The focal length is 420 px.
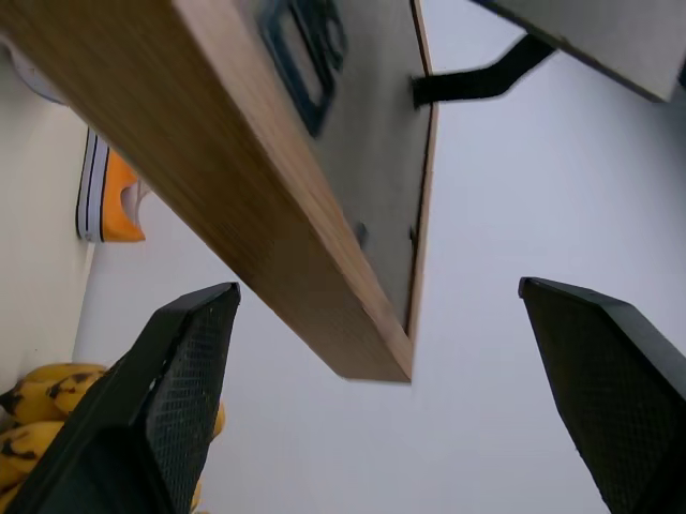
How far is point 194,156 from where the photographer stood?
0.222 ft

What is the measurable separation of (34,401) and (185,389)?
0.332 metres

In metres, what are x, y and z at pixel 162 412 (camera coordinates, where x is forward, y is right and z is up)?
(0.062, -0.026, -0.023)

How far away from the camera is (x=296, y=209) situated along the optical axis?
74 millimetres

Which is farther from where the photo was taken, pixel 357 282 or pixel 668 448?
pixel 357 282

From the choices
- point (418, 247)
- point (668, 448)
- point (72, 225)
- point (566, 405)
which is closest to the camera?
point (668, 448)

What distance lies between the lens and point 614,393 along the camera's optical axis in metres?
0.070

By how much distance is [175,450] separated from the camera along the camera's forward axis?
0.066 metres

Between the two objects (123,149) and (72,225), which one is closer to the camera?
(123,149)

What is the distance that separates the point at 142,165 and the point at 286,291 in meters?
0.041

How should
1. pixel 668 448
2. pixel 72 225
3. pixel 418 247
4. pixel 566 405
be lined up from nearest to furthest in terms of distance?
1. pixel 668 448
2. pixel 566 405
3. pixel 418 247
4. pixel 72 225

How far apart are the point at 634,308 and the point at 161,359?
0.081 metres

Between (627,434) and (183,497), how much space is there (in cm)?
7.3

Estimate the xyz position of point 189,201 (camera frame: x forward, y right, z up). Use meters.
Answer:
(0.076, -0.027, 0.010)

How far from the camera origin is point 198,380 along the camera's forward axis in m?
0.076

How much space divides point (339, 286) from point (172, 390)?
0.040 meters

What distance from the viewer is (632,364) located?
6.6cm

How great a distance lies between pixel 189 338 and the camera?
7.2 cm

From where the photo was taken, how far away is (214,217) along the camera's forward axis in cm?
7.9

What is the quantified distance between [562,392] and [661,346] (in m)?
0.026

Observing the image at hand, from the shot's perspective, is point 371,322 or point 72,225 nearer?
point 371,322

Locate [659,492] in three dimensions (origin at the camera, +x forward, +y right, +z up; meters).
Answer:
(0.061, 0.047, -0.034)

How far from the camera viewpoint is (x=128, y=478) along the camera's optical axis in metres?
0.058
